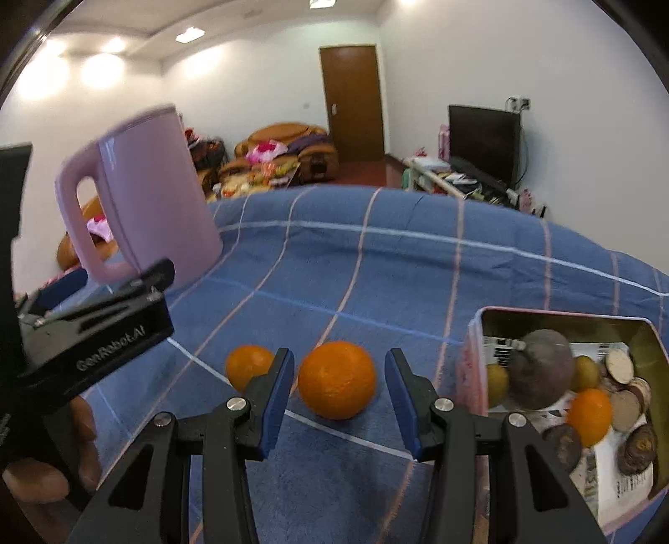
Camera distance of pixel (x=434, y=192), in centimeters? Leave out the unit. 173.9
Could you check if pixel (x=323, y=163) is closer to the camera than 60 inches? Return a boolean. False
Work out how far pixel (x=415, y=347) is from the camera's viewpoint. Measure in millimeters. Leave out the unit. 180
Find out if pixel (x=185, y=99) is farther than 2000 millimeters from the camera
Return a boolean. True
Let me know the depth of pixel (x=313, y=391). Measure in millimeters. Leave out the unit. 133
